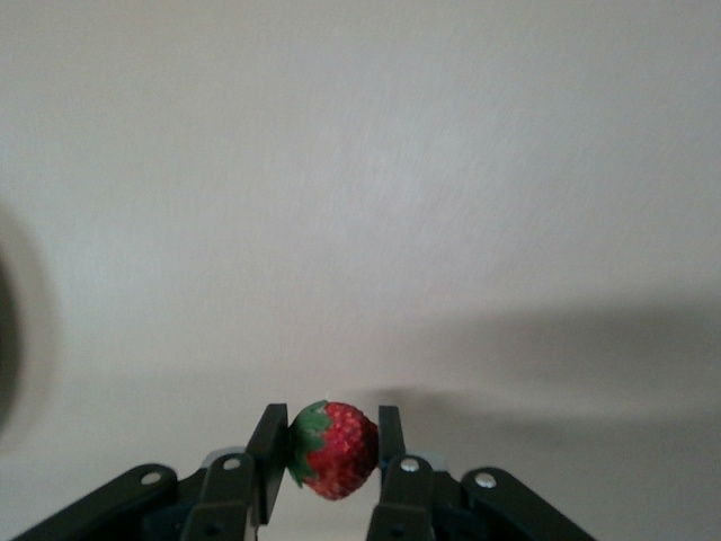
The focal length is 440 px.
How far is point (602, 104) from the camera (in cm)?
17.3
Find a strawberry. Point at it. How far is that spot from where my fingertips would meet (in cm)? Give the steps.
Where the fingertips would meet: at (334, 431), depth ≈ 16.4 cm
Strawberry: at (331, 449), depth ≈ 14.1 cm
Ahead = object depth - fingertip depth = 14.1 - 16.4 = -2.3 cm
Right of the fingertips ≈ 0.1 cm
Down from the fingertips ≈ -0.2 cm
Total distance = sqrt(ahead^2 + right^2 + down^2) = sqrt((-2.3)^2 + 0.1^2 + (-0.2)^2) = 2.3 cm
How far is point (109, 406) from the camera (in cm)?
26.6
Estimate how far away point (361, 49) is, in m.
0.204
